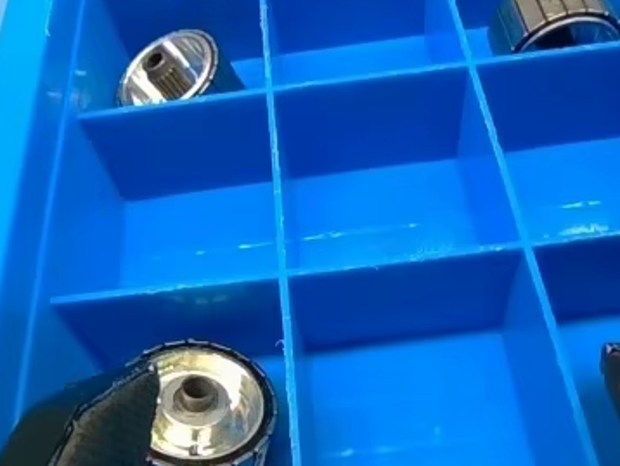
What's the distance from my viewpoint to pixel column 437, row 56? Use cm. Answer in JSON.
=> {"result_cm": 21.2}
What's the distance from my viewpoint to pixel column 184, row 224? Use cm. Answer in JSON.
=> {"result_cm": 19.7}
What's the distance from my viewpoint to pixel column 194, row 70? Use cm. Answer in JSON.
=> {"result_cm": 19.1}
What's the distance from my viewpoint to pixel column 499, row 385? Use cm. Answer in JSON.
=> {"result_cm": 15.8}
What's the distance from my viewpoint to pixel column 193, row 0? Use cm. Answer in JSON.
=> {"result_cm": 21.1}
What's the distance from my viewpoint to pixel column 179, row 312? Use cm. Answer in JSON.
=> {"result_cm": 14.8}
